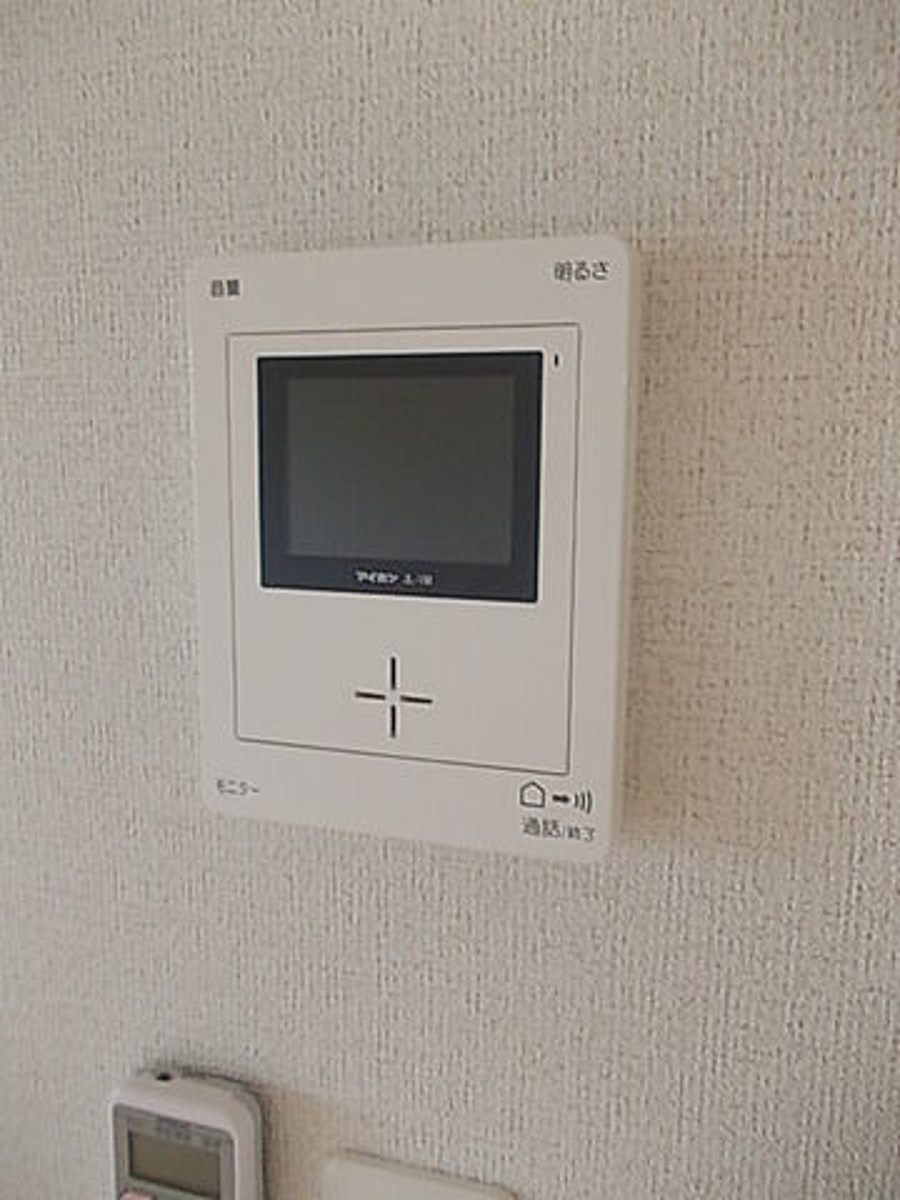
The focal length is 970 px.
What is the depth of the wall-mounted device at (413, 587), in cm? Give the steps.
Opposite edges: (413, 246), (413, 839)
Physical span ≈ 18.1 cm
Span in pixels = 839 - 246 = 593 px
Depth = focal length · physical span / span in pixels = 970 · 18.1 / 593 = 29.6 cm
